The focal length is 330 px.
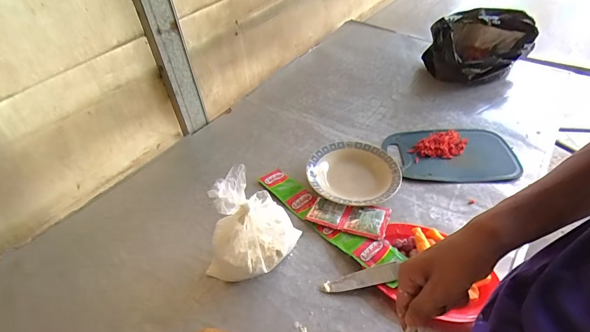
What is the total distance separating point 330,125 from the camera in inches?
36.29

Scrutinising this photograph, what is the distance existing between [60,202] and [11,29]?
0.353 metres

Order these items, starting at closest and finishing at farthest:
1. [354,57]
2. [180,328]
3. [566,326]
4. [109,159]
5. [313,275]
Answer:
1. [566,326]
2. [180,328]
3. [313,275]
4. [109,159]
5. [354,57]

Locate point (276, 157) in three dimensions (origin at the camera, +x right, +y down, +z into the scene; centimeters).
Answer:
(-4.5, -2.2, 83.2)

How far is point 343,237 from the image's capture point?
0.625m

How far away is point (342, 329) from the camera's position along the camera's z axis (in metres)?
0.513

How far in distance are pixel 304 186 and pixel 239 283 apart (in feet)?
0.854

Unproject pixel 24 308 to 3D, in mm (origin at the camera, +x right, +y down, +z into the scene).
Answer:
(-439, 232, 536)

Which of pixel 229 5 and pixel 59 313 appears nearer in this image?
pixel 59 313

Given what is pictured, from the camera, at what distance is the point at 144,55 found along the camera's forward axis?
73.2cm

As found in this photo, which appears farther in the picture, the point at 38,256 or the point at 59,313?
the point at 38,256

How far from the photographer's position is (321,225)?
2.128 feet

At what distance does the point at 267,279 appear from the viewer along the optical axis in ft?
1.897

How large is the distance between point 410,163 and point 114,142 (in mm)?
698

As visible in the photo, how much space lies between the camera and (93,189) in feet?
2.524

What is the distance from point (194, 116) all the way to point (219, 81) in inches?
5.67

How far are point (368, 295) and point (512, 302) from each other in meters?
0.236

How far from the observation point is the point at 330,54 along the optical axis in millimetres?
1194

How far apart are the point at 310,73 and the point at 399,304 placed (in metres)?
0.877

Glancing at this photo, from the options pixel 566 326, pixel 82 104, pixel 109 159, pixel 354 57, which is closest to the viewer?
pixel 566 326

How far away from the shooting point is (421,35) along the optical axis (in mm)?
1316

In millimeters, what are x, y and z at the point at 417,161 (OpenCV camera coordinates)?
(294, -11, 802)

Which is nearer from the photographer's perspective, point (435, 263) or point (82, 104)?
point (435, 263)
